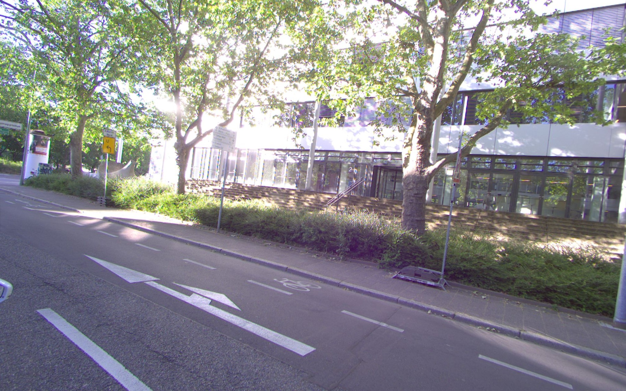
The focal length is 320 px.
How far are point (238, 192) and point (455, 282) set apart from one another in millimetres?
16941

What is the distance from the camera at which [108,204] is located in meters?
15.1

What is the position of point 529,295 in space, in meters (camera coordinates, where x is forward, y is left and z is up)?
(6.77, -4.54, -1.84)

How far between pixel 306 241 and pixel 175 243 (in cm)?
376

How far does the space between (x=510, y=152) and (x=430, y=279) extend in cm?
1453

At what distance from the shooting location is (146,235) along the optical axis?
32.3 feet

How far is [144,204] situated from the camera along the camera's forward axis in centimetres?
1411

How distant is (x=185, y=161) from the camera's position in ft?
46.1

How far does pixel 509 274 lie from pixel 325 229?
15.5 ft

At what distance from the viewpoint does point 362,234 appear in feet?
28.6

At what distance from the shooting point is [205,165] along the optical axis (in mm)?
32668

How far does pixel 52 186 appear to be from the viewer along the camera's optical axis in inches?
750

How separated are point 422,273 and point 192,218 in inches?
351

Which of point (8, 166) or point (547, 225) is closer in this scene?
point (547, 225)

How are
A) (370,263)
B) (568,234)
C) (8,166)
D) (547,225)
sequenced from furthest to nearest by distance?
1. (8,166)
2. (547,225)
3. (568,234)
4. (370,263)

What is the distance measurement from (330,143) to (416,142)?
52.3 ft

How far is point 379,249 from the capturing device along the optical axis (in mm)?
8590

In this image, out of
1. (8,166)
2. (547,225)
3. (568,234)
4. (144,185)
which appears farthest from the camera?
(8,166)

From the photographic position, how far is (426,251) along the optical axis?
308 inches

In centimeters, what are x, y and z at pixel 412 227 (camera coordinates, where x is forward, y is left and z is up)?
(861, -262, -61)

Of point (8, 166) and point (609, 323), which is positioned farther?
point (8, 166)

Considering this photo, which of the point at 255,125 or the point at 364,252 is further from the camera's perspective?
the point at 255,125

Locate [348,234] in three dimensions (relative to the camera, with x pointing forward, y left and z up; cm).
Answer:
(889, -94, -80)
